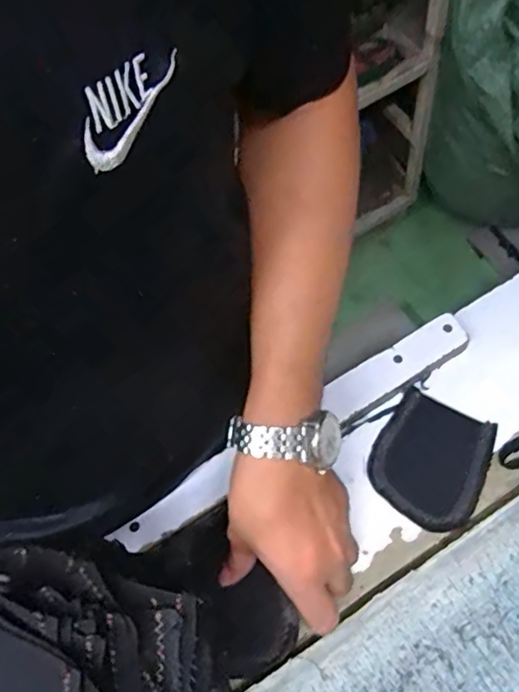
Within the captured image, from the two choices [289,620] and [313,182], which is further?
[289,620]

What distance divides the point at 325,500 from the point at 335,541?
0.102 ft

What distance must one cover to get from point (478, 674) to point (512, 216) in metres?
1.596

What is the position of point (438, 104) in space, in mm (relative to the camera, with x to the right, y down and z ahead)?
(446, -595, 1340)

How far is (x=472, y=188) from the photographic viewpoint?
1.447 meters

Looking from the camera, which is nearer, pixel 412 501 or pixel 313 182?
pixel 313 182

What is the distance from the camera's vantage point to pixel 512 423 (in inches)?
18.16

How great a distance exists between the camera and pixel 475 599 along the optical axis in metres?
0.377

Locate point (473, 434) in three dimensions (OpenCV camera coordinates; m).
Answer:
(0.187, 0.077, 0.457)

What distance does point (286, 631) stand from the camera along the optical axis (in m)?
0.408

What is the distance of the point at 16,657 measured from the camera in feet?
0.969

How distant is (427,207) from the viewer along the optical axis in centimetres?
184.2

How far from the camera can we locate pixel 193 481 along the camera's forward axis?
1.509 feet

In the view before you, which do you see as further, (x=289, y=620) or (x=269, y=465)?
(x=289, y=620)

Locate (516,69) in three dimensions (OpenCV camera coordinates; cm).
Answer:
(51.4, -55.1, 106.7)

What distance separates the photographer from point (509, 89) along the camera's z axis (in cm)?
105.2

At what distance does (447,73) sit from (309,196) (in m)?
1.110

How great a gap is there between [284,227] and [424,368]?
0.212 meters

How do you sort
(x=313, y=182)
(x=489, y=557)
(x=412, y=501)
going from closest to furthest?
(x=313, y=182), (x=489, y=557), (x=412, y=501)

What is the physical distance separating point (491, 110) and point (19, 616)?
1157mm

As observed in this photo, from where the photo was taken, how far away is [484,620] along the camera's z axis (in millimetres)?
370

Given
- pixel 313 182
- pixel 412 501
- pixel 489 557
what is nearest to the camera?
pixel 313 182
